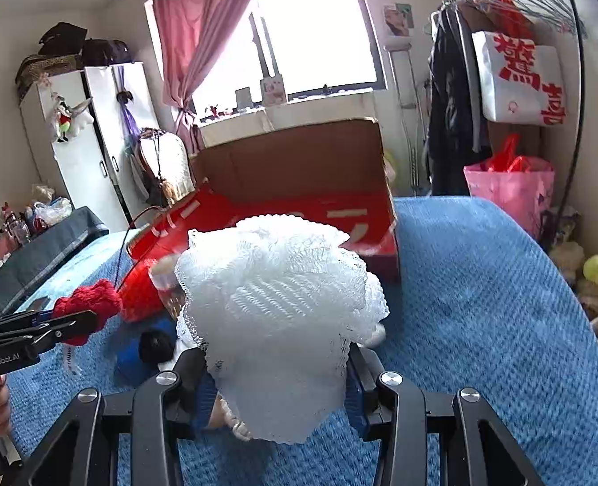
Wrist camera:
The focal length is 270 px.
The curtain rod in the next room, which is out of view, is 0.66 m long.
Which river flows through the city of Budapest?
The Danube flows through Budapest.
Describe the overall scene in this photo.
Black gripper jaws hold a ruffled white mesh item above a surface covered in textured blue fabric. Behind it is an open box with a red interior, and another gripper at the left holds something red. The background shows a lived-in room with a bright window, a white cabinet, hanging clothes and bags.
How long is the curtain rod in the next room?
0.66 m
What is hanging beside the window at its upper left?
It is a pink curtain, gathered to one side.
Now find how far the spot at pixel x=343, y=35 is from the spot at pixel x=466, y=374. Answer in a sentence.
The spot at pixel x=343, y=35 lies at a distance from the spot at pixel x=466, y=374 of about 187.0cm.
What distance is there between the spot at pixel x=96, y=153 and the white pouf at x=279, y=328? Answer in a sentence.
The white pouf at x=279, y=328 lies at a distance from the spot at pixel x=96, y=153 of about 187.6cm.
Along the viewing direction, how far away is the spot at pixel x=275, y=55? Answer in a sentence.
From where the picture was taken, the spot at pixel x=275, y=55 is about 153.3cm away.
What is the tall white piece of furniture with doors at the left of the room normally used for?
It is a cabinet, normally used for storing clothes or other belongings.
